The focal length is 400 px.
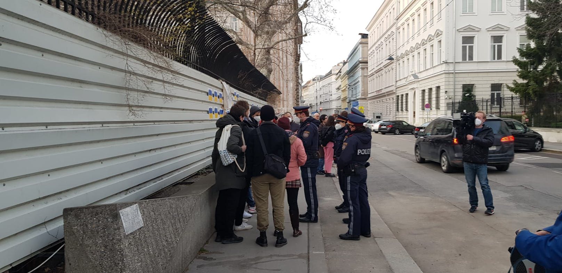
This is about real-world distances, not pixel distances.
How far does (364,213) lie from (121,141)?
11.3ft

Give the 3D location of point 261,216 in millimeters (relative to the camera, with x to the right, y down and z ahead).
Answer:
(-262, 1050, 5199)

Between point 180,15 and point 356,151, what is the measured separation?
3192mm

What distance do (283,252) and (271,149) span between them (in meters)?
1.31

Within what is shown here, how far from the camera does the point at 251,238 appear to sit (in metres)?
5.65

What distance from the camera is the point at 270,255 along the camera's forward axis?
492cm

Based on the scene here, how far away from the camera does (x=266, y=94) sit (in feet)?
62.8

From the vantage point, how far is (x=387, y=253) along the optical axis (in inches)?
201

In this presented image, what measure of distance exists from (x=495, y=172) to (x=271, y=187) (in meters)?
9.56

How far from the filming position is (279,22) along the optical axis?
1838cm

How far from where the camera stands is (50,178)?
3102 millimetres

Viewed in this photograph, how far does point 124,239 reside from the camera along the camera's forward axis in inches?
118

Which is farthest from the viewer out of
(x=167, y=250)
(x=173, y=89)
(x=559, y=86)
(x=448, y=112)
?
(x=448, y=112)

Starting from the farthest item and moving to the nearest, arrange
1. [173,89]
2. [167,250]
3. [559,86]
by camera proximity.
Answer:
[559,86] > [173,89] > [167,250]

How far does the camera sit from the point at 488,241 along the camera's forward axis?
5.70 metres

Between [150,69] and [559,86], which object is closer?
[150,69]

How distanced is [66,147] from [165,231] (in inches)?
45.8

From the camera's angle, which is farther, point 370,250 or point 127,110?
point 370,250

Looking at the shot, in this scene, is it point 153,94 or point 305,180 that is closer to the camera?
point 153,94

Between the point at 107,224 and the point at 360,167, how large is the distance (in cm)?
355

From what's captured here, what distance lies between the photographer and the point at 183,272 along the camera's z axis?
431 centimetres

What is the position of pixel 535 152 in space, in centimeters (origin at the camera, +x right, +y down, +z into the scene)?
(1169, 73, 1827)

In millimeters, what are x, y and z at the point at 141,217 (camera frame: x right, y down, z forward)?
(-1159, 679, 3303)
